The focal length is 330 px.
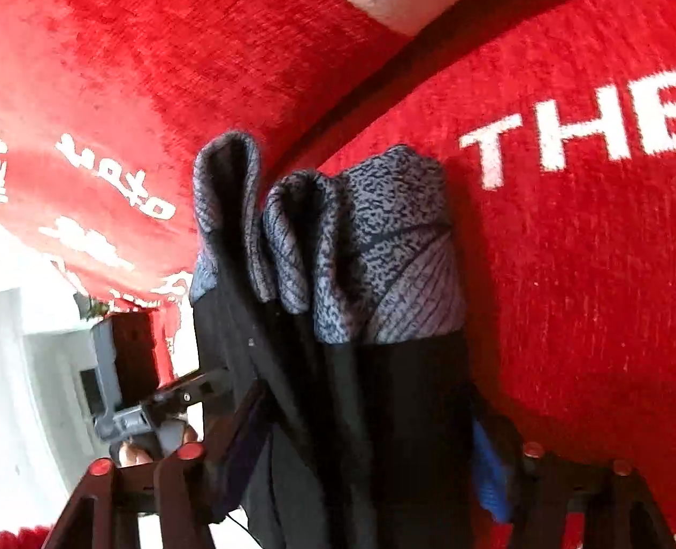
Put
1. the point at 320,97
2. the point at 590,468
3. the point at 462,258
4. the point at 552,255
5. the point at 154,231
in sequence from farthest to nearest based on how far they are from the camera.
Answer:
1. the point at 154,231
2. the point at 320,97
3. the point at 462,258
4. the point at 552,255
5. the point at 590,468

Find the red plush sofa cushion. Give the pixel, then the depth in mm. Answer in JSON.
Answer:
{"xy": [636, 284], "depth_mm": 61}

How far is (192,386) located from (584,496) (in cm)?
23.8

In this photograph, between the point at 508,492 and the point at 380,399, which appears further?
the point at 380,399

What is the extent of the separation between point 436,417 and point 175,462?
0.078m

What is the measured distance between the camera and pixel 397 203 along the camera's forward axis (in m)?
0.097

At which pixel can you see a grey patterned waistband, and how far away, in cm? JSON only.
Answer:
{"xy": [413, 293], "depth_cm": 9.6}

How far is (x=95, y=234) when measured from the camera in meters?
0.434

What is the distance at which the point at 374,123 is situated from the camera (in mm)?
152

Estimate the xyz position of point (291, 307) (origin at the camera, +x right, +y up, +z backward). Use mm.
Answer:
(-15, -10, -103)

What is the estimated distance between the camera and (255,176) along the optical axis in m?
0.104

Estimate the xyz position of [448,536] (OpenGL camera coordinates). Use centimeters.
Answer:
(3.9, -9.6, -8.7)

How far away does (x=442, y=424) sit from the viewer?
3.65 inches

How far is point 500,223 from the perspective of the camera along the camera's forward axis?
0.099 m

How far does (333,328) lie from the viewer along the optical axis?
0.320ft

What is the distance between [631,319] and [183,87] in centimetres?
19.8

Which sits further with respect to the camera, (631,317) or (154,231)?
(154,231)

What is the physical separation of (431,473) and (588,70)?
142 mm

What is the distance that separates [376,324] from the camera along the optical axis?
9.8 cm
